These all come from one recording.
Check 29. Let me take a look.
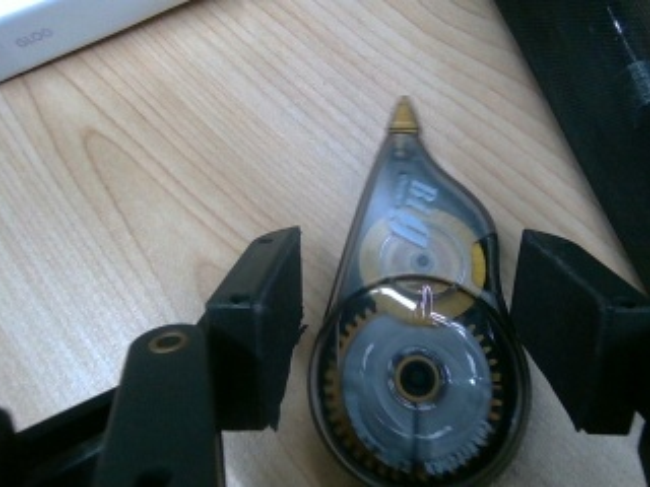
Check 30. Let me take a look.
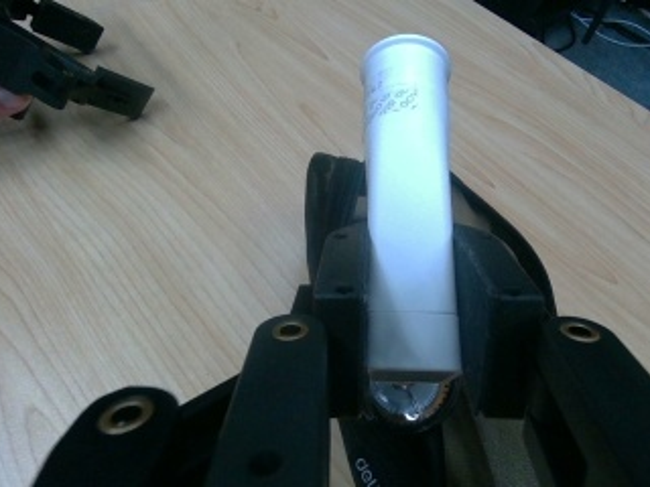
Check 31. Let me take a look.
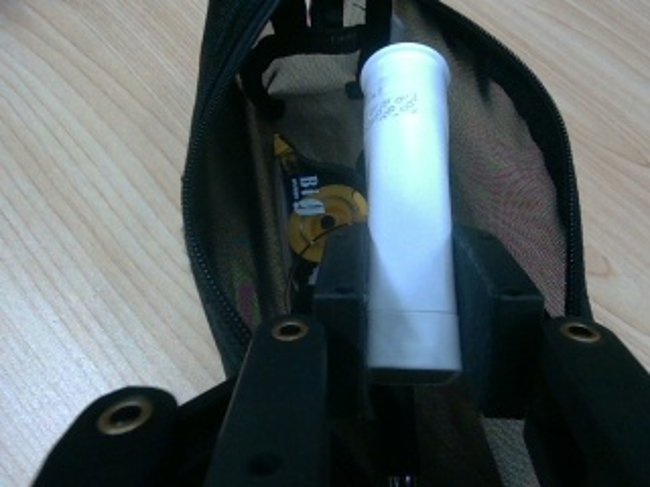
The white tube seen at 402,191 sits 10.6 centimeters from the camera.
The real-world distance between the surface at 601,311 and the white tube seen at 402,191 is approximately 11.4 centimeters.
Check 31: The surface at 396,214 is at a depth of 10.4 centimeters.
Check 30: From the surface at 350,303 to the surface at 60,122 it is 30.9 centimeters.
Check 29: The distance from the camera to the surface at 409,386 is 7.6 centimeters.
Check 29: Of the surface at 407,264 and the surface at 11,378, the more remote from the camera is the surface at 11,378.
